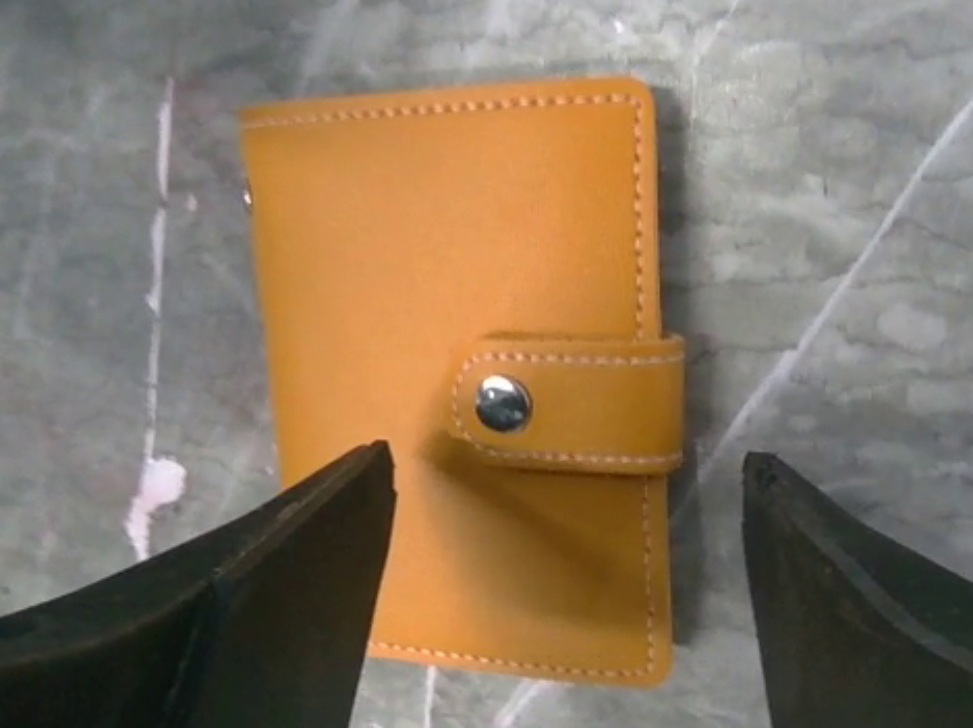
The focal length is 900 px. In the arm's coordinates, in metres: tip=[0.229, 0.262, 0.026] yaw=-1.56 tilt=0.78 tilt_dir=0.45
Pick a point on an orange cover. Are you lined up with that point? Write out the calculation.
Orange cover: pixel (455, 233)
Going straight down, the gripper lands at: (562, 467)
Offset right in the image: about -0.020 m
Offset up in the image: about 0.037 m
Image right, in the arm's axes = (cos(yaw), sin(yaw)) = (cos(-1.56), sin(-1.56)) = (0.011, -1.000)
Image up, in the arm's axes = (-sin(yaw), cos(yaw)) = (1.000, 0.011)
Move = offset right * image right + offset up * image up = -0.020 * (0.011, -1.000) + 0.037 * (1.000, 0.011) = (0.037, 0.020) m
Goal = tip + move = (0.229, 0.262) + (0.037, 0.020) = (0.266, 0.282) m
Distance to move = sqrt(0.037^2 + 0.020^2) = 0.042 m
Lined up (within 0.02 m)? 0.042 >= 0.02, so no
